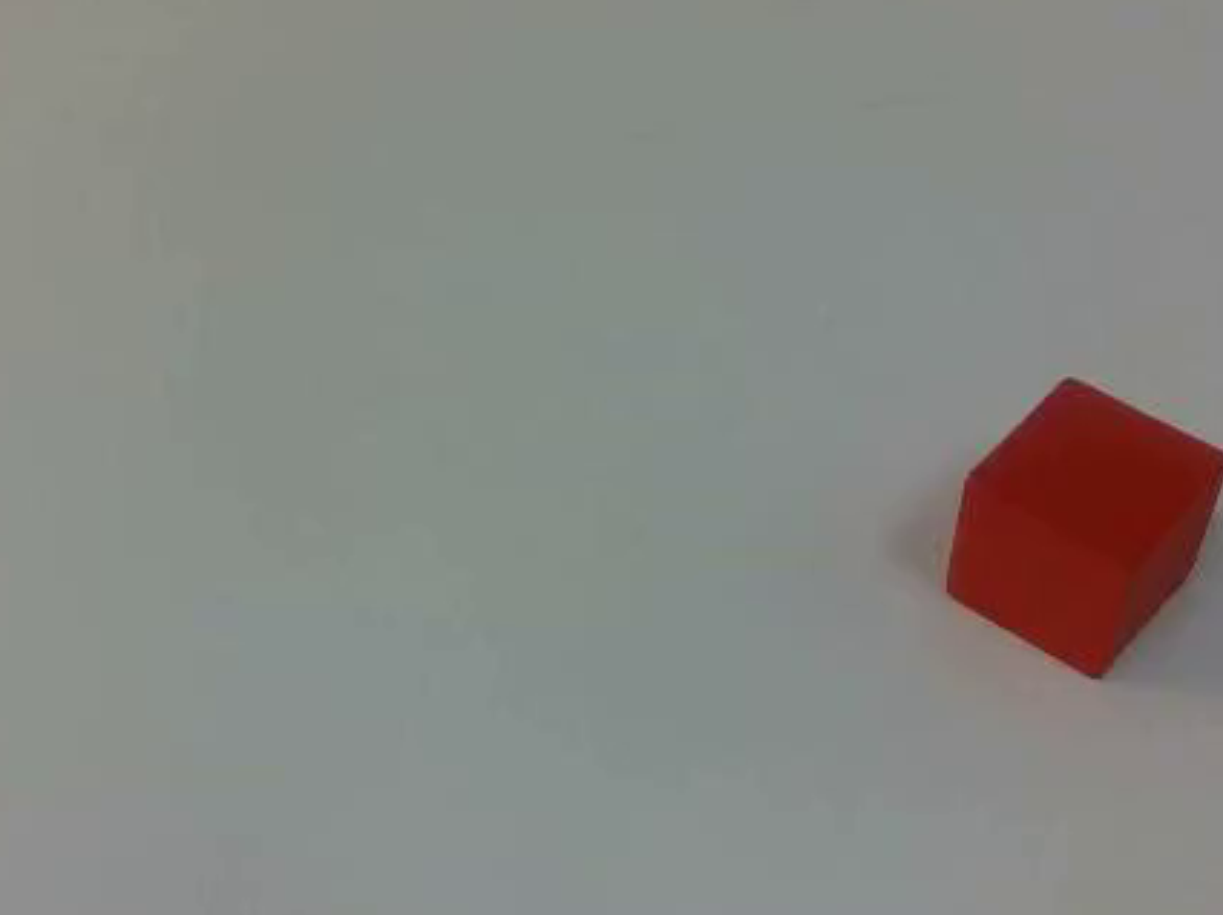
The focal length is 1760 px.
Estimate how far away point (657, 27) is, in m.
0.68
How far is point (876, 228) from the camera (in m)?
0.59
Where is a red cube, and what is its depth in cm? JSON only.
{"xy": [1083, 525], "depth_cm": 44.3}
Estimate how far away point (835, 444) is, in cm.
53.6
